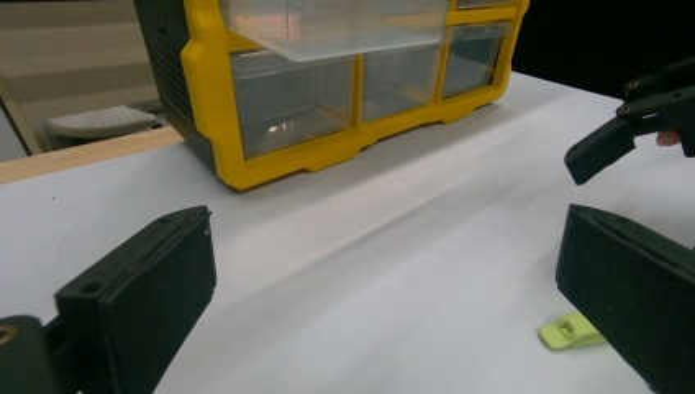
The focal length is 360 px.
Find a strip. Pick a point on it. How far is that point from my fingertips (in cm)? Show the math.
Where the fingertips would meet: pixel (378, 220), depth ≈ 11.4 cm
Strip: pixel (571, 330), depth ≈ 18.5 cm
Ahead = object depth − fingertip depth = 18.5 − 11.4 = 7.1 cm
Right of the fingertips ≈ 10.7 cm
Down from the fingertips ≈ 6.2 cm
Total distance = √(ahead² + right² + down²) = √(7.1² + 10.7² + 6.2²) = 14.3 cm
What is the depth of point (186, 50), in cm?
21.5
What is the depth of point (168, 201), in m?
0.276
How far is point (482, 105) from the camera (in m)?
0.479
